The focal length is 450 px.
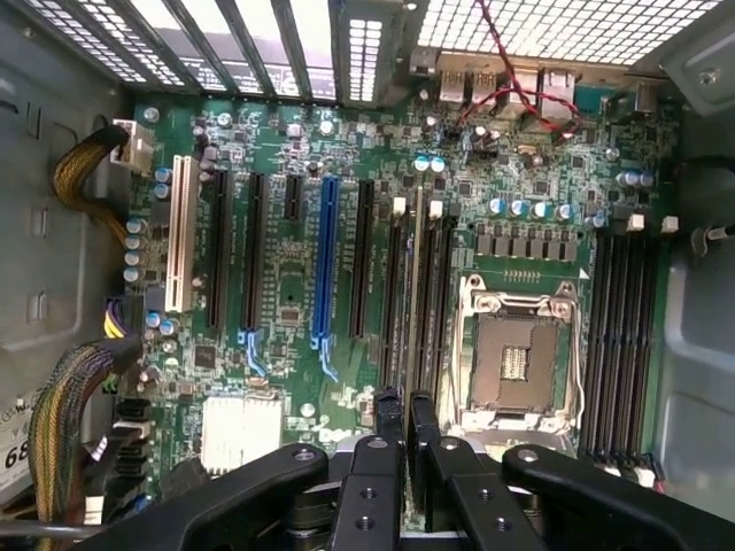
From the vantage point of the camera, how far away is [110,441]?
242 millimetres

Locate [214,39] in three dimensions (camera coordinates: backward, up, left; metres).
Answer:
(-0.193, 0.104, 0.066)

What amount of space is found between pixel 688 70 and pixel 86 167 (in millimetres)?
276

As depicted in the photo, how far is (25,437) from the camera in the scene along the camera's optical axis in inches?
7.90

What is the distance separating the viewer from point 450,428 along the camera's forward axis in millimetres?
267

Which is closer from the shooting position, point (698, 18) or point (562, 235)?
point (698, 18)

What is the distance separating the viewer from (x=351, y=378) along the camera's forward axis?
0.877 feet

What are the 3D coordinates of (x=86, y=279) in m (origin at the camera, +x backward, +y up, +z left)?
(-0.235, 0.001, 0.147)

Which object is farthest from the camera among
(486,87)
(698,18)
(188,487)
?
(486,87)

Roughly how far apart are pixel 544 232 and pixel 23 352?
271 millimetres

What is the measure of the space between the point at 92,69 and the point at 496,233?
23.4cm

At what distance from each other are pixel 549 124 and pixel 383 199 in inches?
3.99

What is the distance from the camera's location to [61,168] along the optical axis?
19.0cm

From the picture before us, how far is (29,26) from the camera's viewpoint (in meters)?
0.183

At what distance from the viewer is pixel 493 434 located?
0.264 meters

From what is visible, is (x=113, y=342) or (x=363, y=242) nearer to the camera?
(x=113, y=342)

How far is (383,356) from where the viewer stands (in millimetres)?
265
